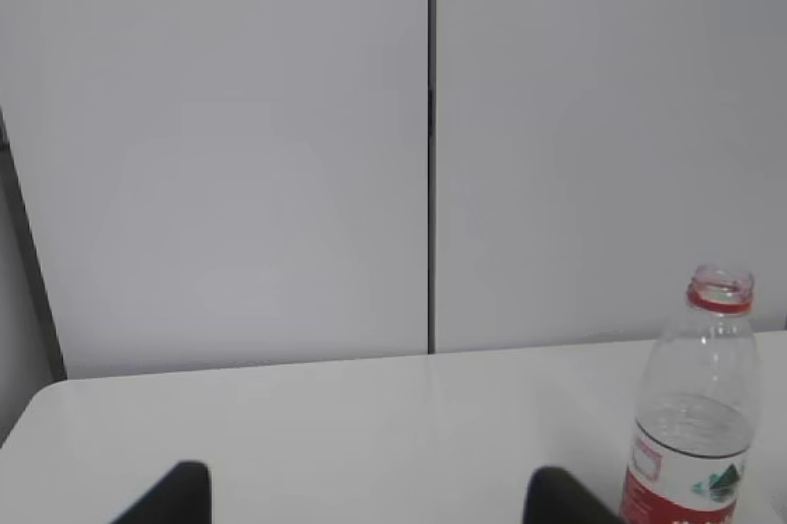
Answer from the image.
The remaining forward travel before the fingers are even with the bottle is 233 millimeters.
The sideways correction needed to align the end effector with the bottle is 179 millimeters right.
